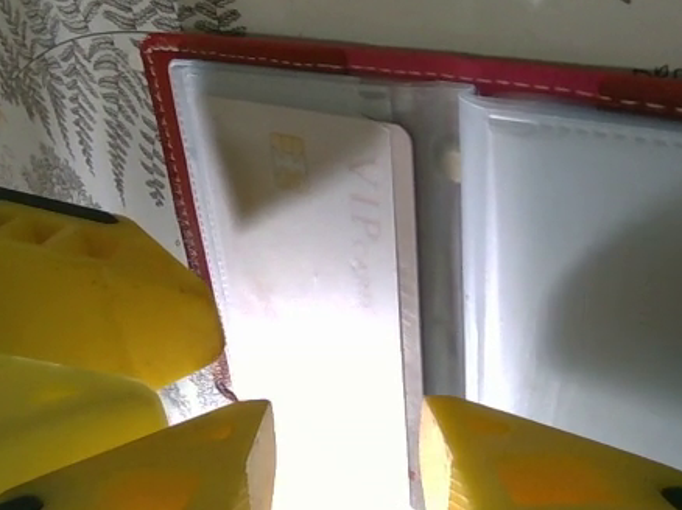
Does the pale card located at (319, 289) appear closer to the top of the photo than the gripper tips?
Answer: Yes.
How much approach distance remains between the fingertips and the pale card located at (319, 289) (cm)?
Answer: Something like 3.5 cm.
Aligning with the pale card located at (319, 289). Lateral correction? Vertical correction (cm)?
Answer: 0.5 cm to the left and 0.2 cm up.
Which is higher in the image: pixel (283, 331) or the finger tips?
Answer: Pixel (283, 331) is higher in the image.
